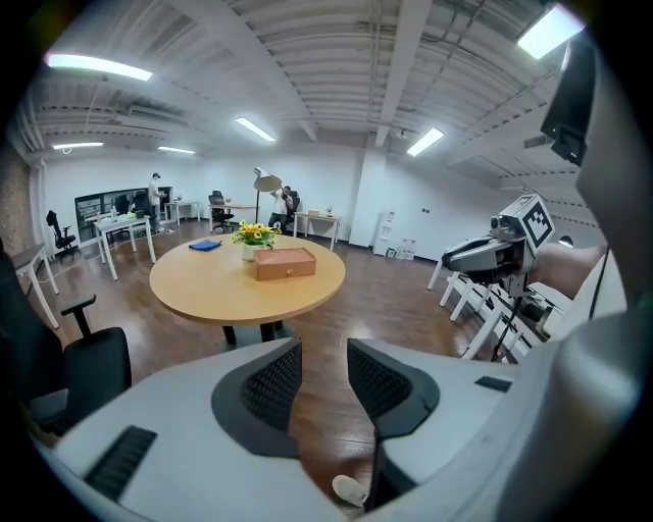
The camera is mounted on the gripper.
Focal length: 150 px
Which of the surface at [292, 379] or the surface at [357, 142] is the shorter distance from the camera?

Closer: the surface at [292, 379]

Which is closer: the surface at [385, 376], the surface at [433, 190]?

The surface at [385, 376] is closer.

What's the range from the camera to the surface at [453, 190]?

It's about 3.08 m away.

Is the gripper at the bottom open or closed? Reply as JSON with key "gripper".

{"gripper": "open"}

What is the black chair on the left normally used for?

It is used for sitting on, usually at a desk.

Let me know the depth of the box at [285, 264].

It's about 0.56 m away.

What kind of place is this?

A large office-like room

